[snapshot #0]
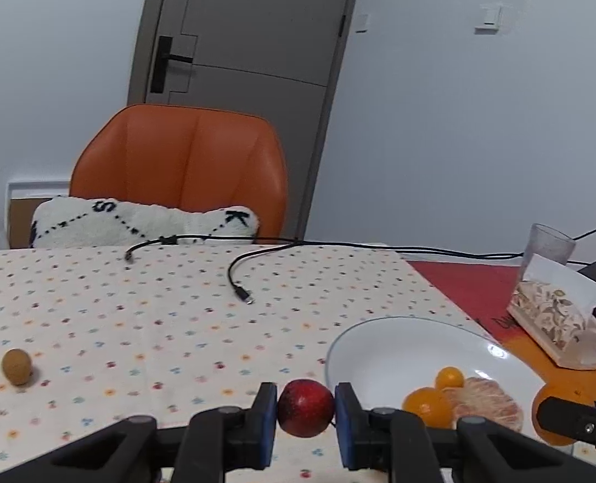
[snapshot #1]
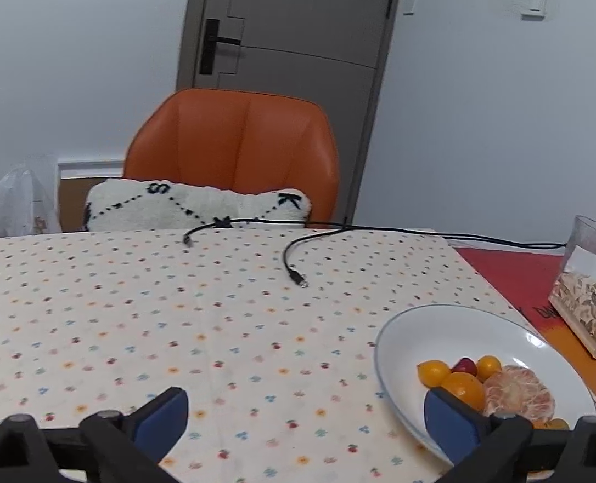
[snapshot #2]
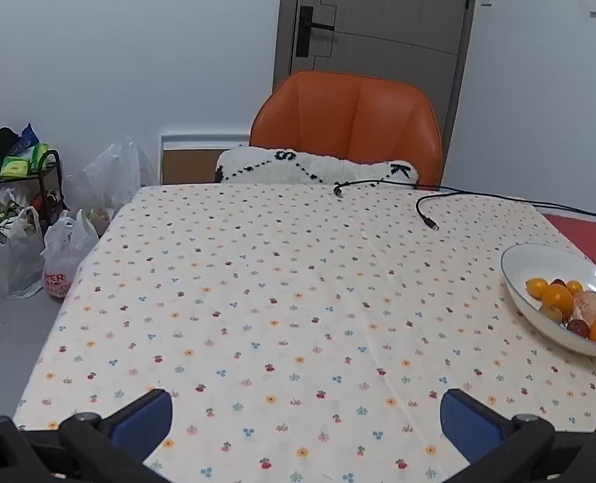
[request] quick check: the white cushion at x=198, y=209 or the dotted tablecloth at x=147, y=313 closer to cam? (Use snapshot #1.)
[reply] the dotted tablecloth
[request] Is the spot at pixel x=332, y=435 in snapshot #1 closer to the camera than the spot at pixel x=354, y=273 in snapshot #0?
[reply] yes
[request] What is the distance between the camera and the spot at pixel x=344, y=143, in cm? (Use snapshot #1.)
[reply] ~185.4 cm
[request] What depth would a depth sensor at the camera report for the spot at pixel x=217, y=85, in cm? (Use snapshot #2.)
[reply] ~168.5 cm
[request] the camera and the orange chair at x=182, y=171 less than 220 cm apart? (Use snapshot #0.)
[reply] yes
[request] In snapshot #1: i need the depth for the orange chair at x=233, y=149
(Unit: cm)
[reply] ~91.8 cm
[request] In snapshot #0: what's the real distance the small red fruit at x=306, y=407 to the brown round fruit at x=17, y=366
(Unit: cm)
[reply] ~23.2 cm
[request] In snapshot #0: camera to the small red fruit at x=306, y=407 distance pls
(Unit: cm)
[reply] ~13.0 cm
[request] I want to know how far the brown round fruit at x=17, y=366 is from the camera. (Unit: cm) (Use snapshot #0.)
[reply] ~23.3 cm
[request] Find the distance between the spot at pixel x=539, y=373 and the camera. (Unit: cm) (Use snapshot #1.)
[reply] ~32.3 cm
